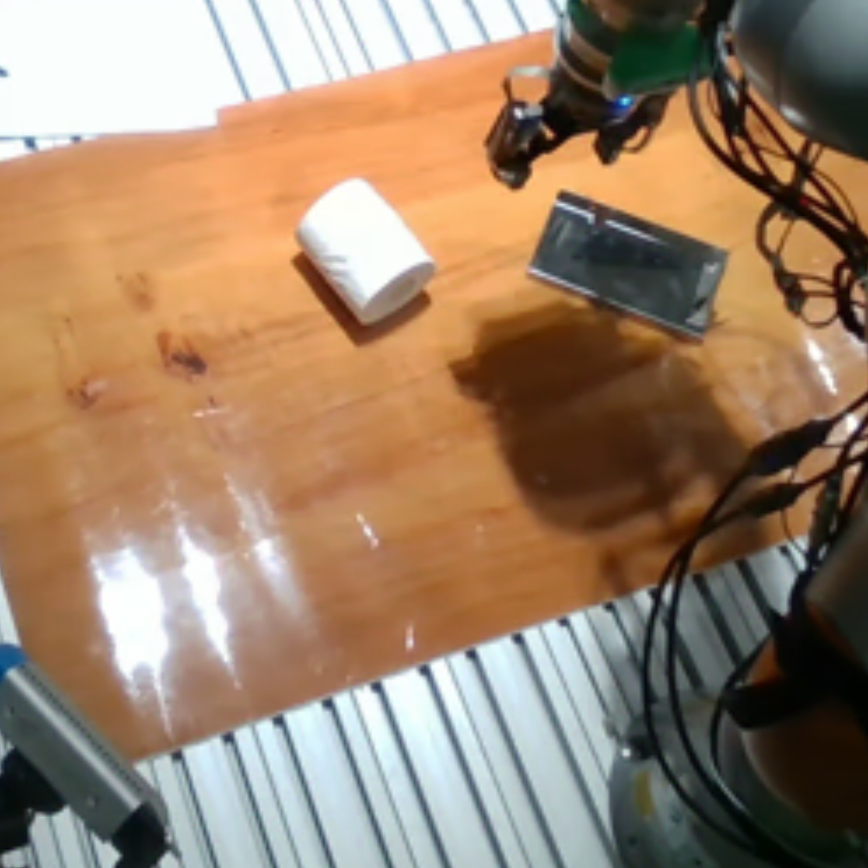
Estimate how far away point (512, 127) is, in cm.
124.4
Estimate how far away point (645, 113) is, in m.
1.31
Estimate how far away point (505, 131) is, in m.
1.26
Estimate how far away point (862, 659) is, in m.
0.92
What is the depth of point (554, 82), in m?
1.23
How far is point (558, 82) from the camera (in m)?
1.22
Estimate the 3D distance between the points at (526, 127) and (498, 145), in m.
0.04
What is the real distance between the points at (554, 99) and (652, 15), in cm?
15.5
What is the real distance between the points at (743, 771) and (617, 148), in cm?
54.9
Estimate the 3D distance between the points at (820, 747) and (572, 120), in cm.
53.0
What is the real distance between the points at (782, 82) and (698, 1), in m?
0.23
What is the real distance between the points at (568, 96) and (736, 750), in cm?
50.2
